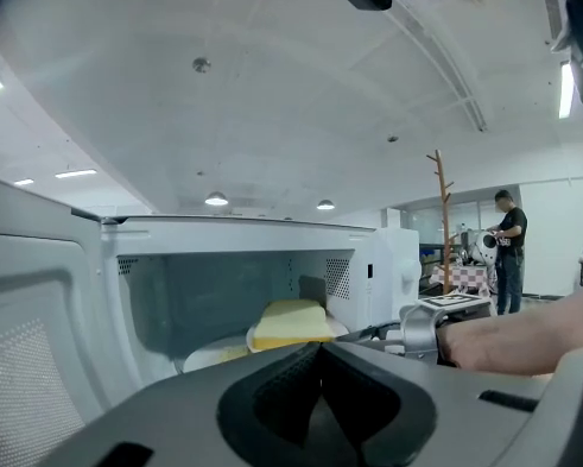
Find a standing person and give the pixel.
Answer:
(508,248)

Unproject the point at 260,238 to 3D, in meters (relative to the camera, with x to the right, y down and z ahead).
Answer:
(-0.033, 0.005, 0.195)

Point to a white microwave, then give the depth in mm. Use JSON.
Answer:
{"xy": [234, 237], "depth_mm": 183}

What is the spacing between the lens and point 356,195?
16.867 ft

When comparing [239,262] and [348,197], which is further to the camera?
[348,197]

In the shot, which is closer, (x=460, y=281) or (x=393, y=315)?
(x=393, y=315)

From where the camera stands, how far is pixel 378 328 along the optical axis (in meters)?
0.166

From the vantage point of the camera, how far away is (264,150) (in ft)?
14.004

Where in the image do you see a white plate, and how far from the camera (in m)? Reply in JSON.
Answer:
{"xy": [208, 357], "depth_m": 0.226}

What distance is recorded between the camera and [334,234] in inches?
9.39

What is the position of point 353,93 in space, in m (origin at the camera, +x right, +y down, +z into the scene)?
(0.948, -2.400, 2.586)

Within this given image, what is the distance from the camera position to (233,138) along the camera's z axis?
370.9 centimetres

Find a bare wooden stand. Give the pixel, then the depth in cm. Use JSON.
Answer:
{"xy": [447, 221], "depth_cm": 99.1}

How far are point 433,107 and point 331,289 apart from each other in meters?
4.109

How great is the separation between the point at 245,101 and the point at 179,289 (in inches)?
136.24

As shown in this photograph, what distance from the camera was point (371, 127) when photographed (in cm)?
338.2

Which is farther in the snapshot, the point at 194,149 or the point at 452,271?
the point at 194,149

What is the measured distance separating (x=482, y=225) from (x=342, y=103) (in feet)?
15.288

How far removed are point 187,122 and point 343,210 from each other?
15.360 feet

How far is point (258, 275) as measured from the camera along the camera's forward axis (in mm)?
431

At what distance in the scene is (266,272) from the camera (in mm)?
440
